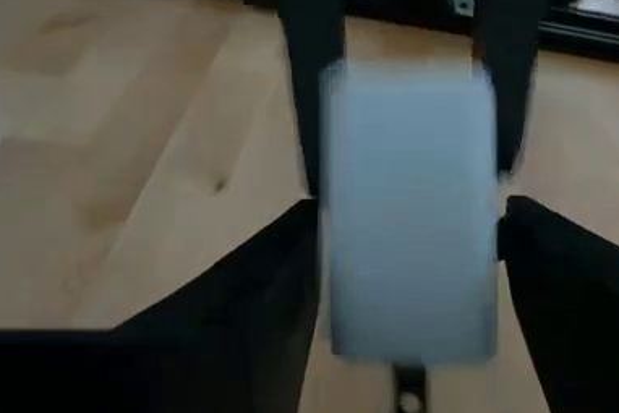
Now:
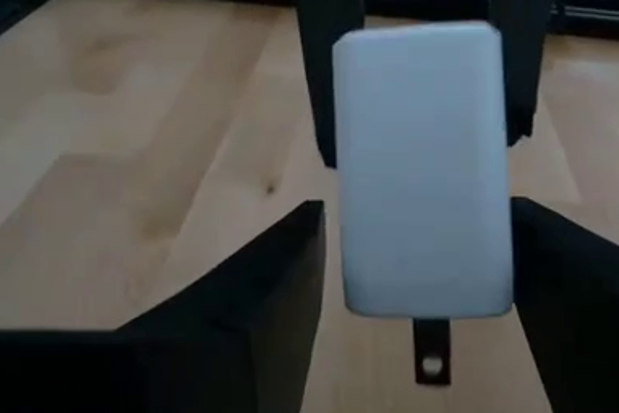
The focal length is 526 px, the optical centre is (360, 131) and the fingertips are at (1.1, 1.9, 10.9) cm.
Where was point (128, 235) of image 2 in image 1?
[72, 225]
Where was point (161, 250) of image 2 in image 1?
[105, 242]
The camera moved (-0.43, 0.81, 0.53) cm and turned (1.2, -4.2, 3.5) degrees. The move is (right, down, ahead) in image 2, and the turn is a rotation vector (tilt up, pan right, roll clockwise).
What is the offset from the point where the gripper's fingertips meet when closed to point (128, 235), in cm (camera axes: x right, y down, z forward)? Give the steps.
In image 1: (72, 225)
Lens distortion: small
Corrected for the turn = (72, 225) rotated by (-1.2, 4.2, -3.5) degrees = (125, 249)
Shift in y = 249 − 235 = 14 px
Pixels from centre = 249 − 131 = 118 px
Depth = (focal length × move down − pixels from centre × move ahead) ÷ shift = (526 × 0.81 − 118 × 0.53) ÷ 14 = (426.06 − 62.54) ÷ 14 = 363.52 ÷ 14 = 26.0 cm
Right of the camera = (x − centre x) × depth ÷ focal length = (128 − 360) × 26.0 ÷ 526 = -11.5 cm
Down from the camera = (y − centre y) × depth ÷ focal length = (235 − 131) × 26.0 ÷ 526 = 5.1 cm
Offset = (right, down, depth) − fingertips = (-11.5, 5.1, 26.0) − (1.1, 1.9, 10.9) = (-12.6, 3.2, 15.1) cm
Would the fingertips close on that exact spot? no
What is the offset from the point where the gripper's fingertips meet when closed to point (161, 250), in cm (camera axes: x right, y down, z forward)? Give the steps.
In image 1: (105, 242)
Lens distortion: small
Corrected for the turn = (105, 242) rotated by (-1.2, 4.2, -3.5) degrees = (157, 264)
Shift in y = 264 − 250 = 14 px
Pixels from centre = 264 − 131 = 133 px
Depth = (focal length × move down − pixels from centre × move ahead) ÷ shift = (526 × 0.81 − 133 × 0.53) ÷ 14 = (426.06 − 70.49) ÷ 14 = 355.57 ÷ 14 = 25.4 cm
Right of the camera = (x − centre x) × depth ÷ focal length = (161 − 360) × 25.4 ÷ 526 = -9.6 cm
Down from the camera = (y − centre y) × depth ÷ focal length = (250 − 131) × 25.4 ÷ 526 = 5.7 cm
Offset = (right, down, depth) − fingertips = (-9.6, 5.7, 25.4) − (1.1, 1.9, 10.9) = (-10.7, 3.8, 14.5) cm
Would the fingertips close on that exact spot? no
